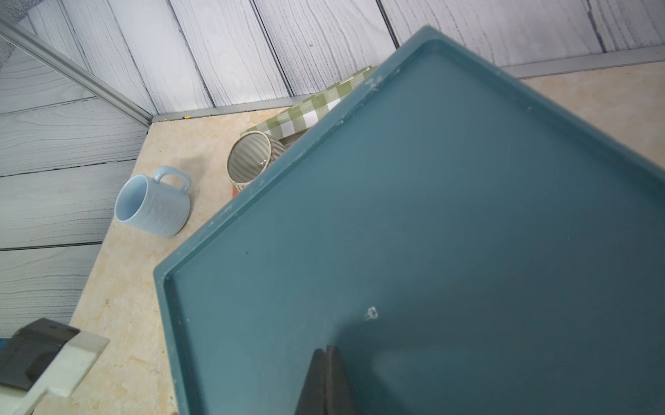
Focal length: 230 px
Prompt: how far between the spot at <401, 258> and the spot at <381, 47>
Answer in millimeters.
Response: 389 millimeters.

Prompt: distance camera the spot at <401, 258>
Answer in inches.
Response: 3.9 inches.

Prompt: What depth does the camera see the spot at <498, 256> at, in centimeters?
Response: 8.9 centimeters.

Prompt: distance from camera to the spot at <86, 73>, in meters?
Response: 0.544 meters.

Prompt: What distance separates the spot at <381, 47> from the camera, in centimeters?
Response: 37.5 centimeters.

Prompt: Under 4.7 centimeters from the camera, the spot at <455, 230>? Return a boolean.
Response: False

